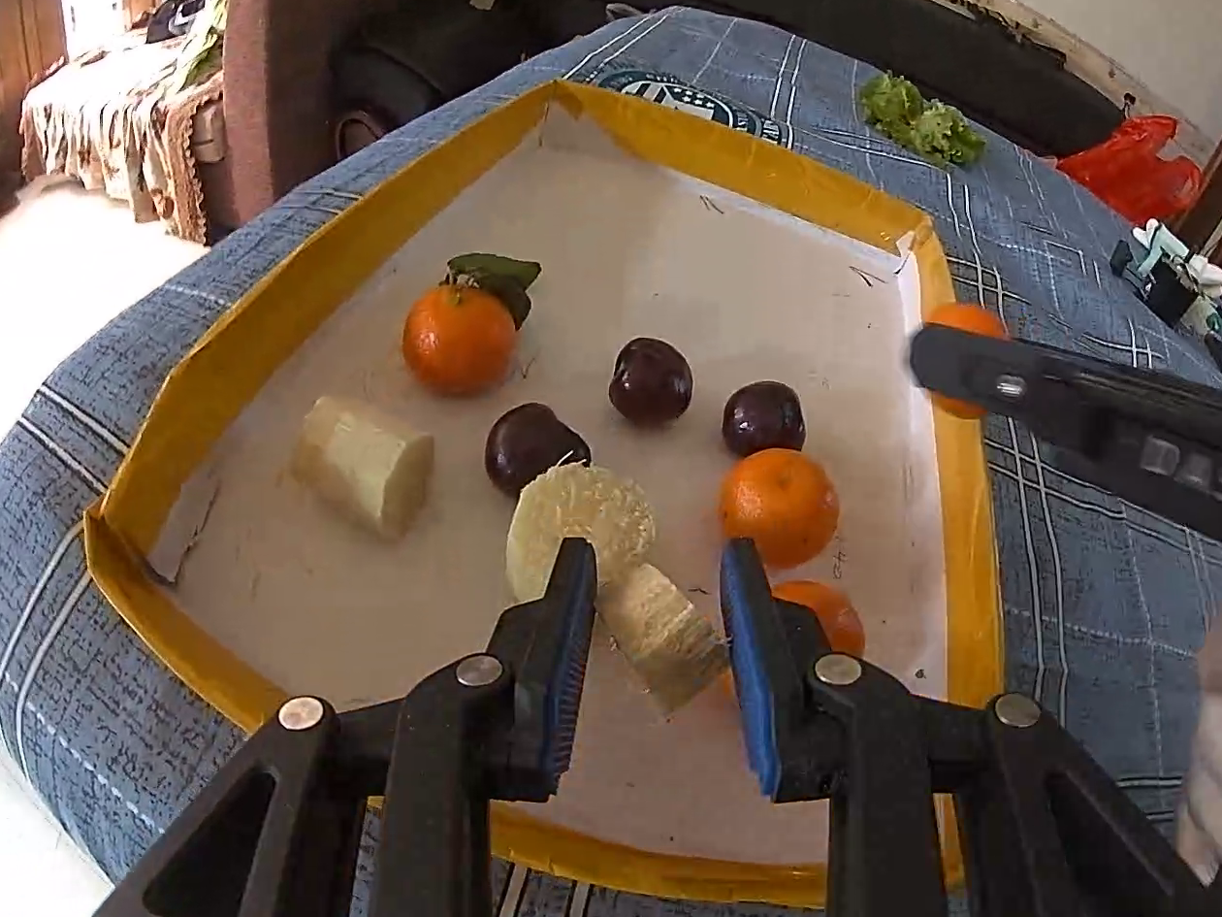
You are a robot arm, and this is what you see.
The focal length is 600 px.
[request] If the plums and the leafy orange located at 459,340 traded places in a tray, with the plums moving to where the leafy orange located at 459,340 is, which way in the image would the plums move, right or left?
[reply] left
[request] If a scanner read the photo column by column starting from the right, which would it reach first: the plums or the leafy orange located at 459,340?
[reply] the plums
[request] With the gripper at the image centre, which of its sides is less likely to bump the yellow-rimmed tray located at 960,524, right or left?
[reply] left
